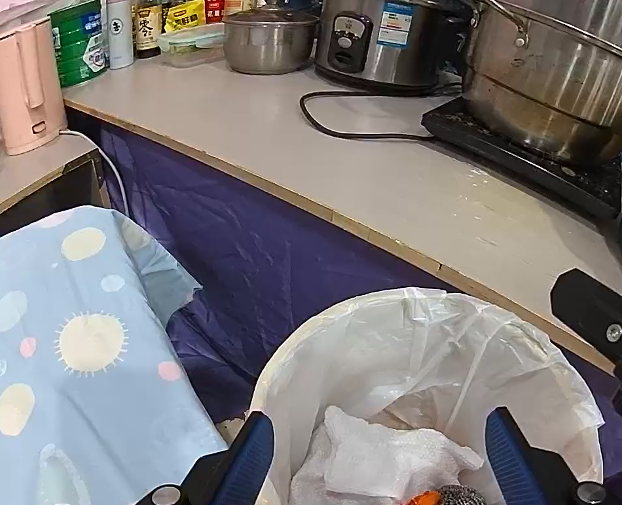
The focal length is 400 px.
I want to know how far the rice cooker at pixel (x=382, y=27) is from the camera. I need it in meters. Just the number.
0.570

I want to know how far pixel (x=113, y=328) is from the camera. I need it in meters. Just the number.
0.308

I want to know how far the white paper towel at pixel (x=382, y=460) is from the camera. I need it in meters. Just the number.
0.329

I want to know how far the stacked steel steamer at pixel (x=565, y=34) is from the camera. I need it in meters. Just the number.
0.328

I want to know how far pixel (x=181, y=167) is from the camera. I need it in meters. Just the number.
0.637

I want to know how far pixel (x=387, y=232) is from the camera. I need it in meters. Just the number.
0.362

